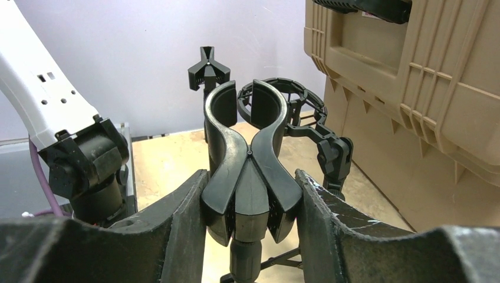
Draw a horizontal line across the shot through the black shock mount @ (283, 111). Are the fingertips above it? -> no
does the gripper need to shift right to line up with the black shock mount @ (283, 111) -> yes
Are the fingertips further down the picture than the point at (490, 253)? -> no
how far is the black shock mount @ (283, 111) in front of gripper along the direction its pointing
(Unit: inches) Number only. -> 1.2
